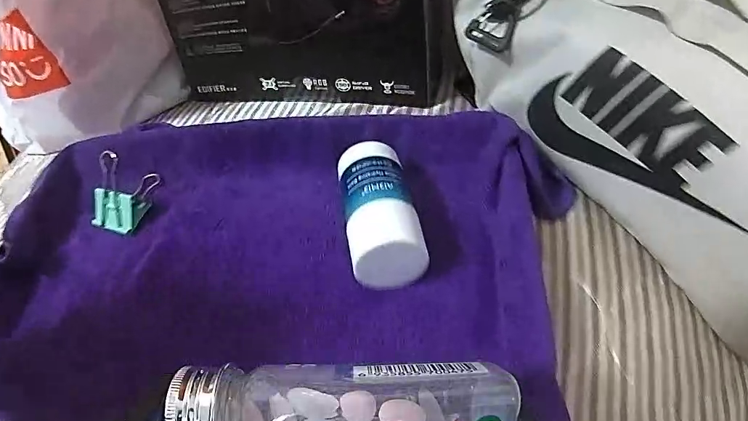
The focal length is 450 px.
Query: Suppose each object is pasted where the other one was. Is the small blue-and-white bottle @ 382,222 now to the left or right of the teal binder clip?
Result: left
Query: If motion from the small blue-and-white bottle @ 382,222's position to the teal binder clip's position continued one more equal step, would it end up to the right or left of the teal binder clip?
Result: left
